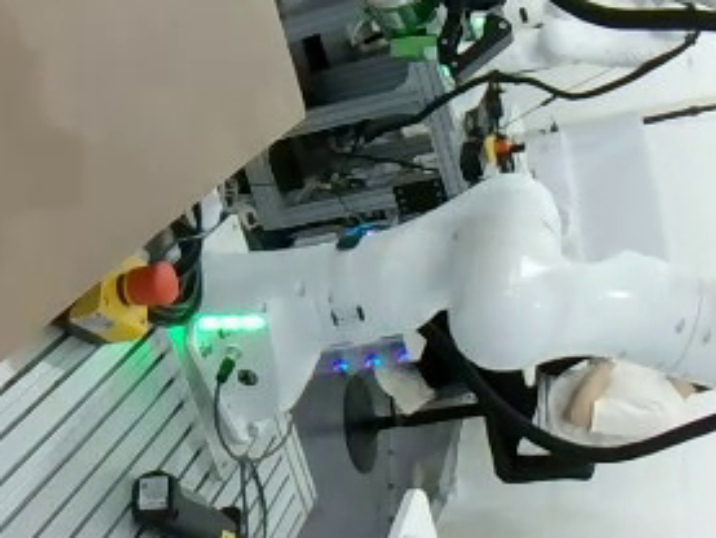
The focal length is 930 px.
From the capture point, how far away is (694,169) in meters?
3.861

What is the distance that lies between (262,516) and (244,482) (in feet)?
0.222

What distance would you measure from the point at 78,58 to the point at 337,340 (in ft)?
1.569

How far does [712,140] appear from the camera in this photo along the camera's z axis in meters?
3.783

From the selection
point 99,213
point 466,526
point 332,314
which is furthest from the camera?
point 466,526

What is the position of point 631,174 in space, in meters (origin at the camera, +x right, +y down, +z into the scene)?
(0.782, -0.272, 2.584)

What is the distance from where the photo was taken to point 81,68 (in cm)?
64.3

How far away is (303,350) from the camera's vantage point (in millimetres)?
1020

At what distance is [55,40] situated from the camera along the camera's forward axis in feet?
2.023

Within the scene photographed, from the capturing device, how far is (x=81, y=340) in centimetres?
82.0

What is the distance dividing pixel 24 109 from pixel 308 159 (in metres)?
2.428

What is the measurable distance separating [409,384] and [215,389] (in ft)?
9.365

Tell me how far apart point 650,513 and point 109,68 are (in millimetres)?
3264

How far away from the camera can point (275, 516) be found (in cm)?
112.0

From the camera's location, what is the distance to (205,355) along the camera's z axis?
98.4 centimetres

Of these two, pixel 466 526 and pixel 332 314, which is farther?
pixel 466 526

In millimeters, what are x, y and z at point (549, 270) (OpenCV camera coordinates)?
(187, 0, 902)

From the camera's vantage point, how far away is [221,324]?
994 mm

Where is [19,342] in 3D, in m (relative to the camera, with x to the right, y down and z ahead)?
(-0.208, 0.044, 0.548)

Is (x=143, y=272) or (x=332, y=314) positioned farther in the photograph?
(x=332, y=314)

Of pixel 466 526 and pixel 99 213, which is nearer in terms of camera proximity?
pixel 99 213

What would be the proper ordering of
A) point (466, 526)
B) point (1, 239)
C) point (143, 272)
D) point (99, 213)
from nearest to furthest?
point (1, 239)
point (99, 213)
point (143, 272)
point (466, 526)

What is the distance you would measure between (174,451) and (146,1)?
45.1 centimetres
